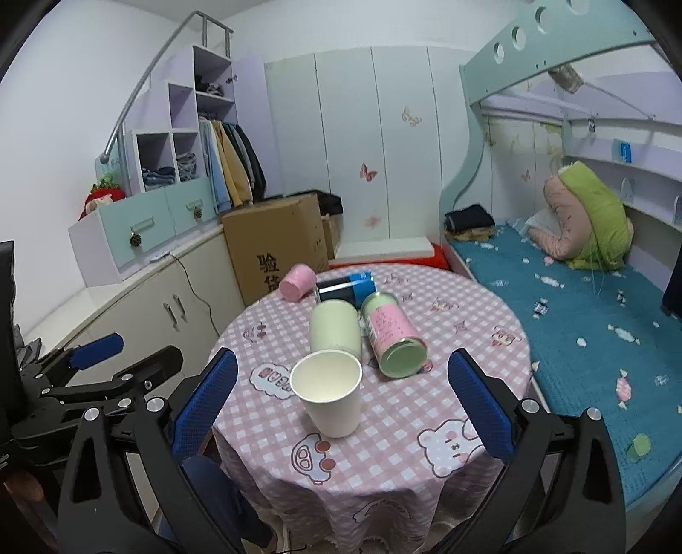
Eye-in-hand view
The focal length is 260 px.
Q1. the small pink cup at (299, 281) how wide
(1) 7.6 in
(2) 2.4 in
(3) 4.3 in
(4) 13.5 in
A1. 2

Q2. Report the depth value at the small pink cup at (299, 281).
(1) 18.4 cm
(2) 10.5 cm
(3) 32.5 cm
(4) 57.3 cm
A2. 4

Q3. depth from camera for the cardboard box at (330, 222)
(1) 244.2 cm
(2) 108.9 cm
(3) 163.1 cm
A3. 3

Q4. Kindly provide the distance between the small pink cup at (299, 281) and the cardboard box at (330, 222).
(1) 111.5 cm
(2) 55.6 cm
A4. 1

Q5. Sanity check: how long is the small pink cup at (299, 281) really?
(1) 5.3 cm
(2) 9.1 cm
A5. 2

